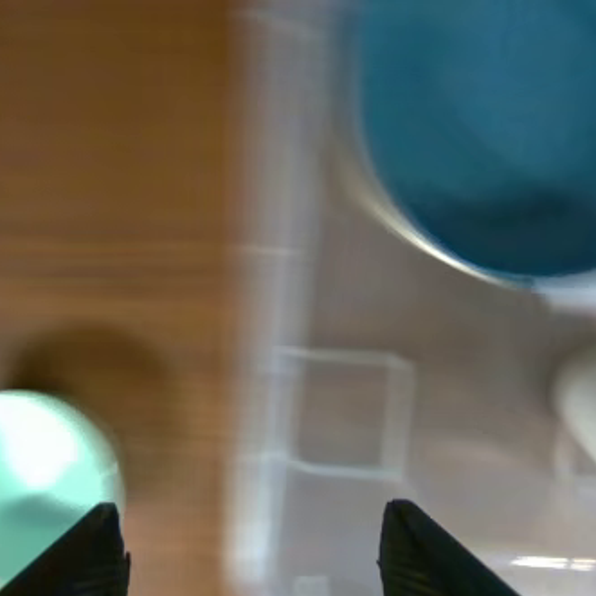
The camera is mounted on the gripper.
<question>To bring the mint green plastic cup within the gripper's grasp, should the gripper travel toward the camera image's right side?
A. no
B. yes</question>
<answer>A</answer>
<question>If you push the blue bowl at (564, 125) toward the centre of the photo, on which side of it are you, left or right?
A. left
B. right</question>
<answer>B</answer>
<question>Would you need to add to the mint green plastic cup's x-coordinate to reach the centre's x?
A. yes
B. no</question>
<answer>A</answer>
